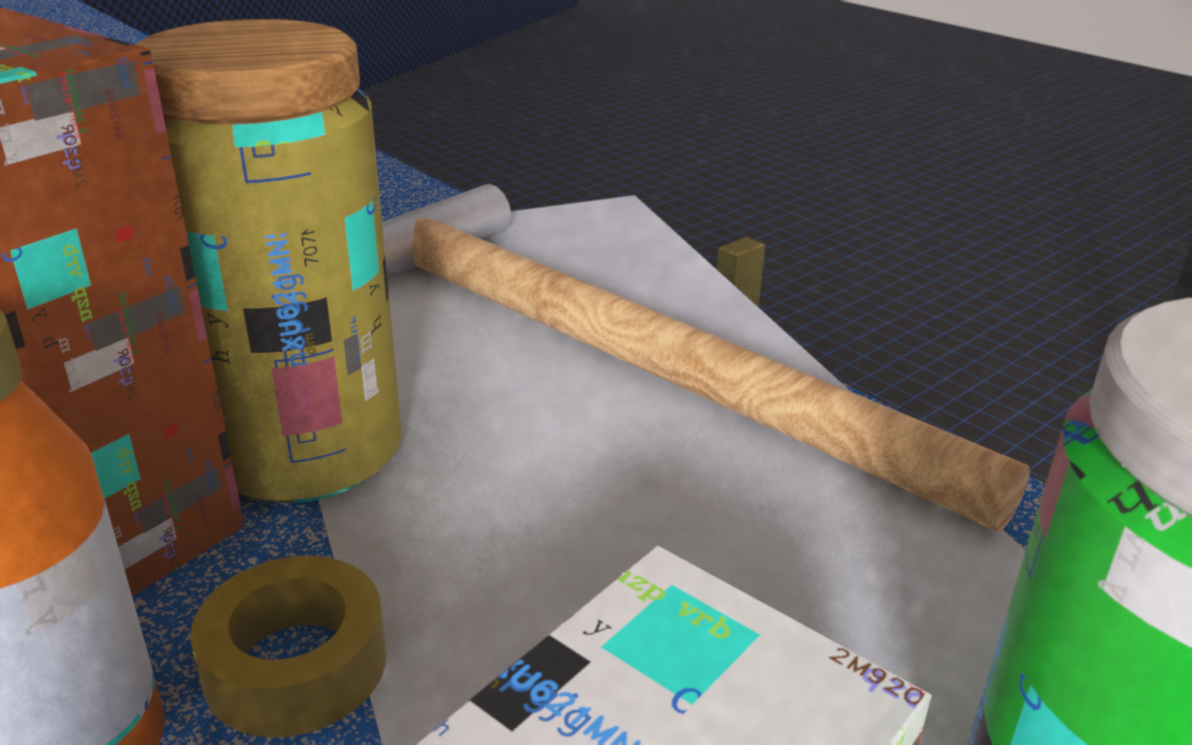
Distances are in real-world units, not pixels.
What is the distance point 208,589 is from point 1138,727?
0.866 feet

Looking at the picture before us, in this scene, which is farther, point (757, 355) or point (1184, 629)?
point (757, 355)

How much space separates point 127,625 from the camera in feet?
0.85

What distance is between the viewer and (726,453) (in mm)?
400

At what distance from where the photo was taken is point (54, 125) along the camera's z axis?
26.1cm

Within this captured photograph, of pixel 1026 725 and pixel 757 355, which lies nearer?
pixel 1026 725

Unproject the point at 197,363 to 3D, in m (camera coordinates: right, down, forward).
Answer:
(-0.121, -0.003, 0.320)

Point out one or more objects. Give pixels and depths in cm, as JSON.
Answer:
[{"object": "jar", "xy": [285, 248], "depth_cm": 31.5}]

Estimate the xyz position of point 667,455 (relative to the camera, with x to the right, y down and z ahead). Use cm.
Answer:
(2.7, 3.2, 39.8)

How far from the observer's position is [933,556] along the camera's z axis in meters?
0.35

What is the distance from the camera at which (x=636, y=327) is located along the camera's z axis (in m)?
0.44

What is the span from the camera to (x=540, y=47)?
4.48 m

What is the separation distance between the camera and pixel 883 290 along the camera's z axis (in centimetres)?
255.3

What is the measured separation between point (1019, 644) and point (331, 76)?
0.23m

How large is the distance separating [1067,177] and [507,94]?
1.94m

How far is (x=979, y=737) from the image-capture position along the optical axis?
23.1 cm

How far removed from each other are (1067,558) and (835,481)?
0.20m

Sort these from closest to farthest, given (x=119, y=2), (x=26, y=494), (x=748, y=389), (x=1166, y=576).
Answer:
1. (x=1166, y=576)
2. (x=26, y=494)
3. (x=748, y=389)
4. (x=119, y=2)
